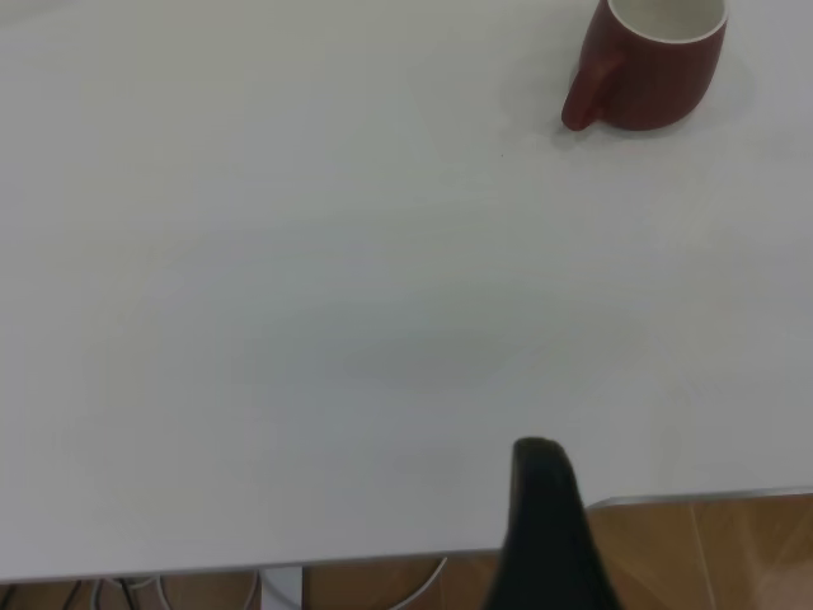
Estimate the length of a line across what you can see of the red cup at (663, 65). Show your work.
Real span ≈ 8.8 cm
Edges: (579, 65), (715, 65)
Apparent span = 715 - 579 = 136 px
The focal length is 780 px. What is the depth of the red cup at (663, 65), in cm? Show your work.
Distance = focal length × real span / apparent span = 780 × 8.8 / 136 = 50.5 cm
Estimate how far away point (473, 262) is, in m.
0.538
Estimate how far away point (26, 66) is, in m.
0.626
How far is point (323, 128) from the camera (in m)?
0.591
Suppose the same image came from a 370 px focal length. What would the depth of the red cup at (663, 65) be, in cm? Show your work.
Distance = focal length × real span / apparent span = 370 × 8.8 / 136 = 23.9 cm
